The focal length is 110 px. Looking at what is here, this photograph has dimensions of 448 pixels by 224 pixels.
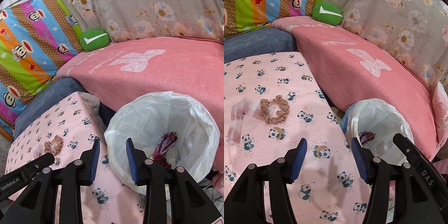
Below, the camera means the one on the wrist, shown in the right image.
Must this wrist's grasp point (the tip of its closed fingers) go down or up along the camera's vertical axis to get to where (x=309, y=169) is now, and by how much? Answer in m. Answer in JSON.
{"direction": "down", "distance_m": 0.077}

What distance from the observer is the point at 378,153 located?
1.374 ft

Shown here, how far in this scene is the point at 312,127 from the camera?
231 mm

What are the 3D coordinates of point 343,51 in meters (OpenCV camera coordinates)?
(0.040, -0.282, 0.436)

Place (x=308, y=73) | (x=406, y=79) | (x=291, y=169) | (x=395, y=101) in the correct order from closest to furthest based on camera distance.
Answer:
(x=291, y=169), (x=308, y=73), (x=395, y=101), (x=406, y=79)

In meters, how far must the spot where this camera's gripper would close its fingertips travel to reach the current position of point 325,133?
0.106

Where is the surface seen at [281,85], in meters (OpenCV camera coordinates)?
(-0.153, -0.076, 0.267)

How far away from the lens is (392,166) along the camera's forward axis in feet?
0.232

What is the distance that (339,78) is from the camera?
46.8cm

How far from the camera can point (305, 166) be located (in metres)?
0.179

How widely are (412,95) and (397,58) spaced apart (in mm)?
537

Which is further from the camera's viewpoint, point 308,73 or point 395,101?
point 395,101

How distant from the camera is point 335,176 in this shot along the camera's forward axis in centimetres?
18.7

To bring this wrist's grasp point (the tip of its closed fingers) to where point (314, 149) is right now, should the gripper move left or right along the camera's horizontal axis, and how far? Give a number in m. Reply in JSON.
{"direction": "left", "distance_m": 0.034}

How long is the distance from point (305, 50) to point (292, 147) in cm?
56.0

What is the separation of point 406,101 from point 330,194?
455 millimetres

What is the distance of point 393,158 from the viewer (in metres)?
0.330

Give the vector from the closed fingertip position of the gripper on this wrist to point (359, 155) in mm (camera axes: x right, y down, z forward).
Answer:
(32, 5, -39)

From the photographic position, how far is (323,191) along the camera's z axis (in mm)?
161

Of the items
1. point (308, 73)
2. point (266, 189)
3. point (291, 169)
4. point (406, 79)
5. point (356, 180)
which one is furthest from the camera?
point (406, 79)

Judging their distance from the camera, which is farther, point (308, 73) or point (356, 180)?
point (308, 73)

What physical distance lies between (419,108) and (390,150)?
0.277 m

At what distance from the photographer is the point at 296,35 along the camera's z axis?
1.709 feet

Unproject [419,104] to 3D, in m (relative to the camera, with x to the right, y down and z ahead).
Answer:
(0.468, -0.044, 0.452)

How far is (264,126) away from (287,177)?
17.8 centimetres

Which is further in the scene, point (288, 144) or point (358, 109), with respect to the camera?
point (358, 109)

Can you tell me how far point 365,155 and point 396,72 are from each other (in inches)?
25.78
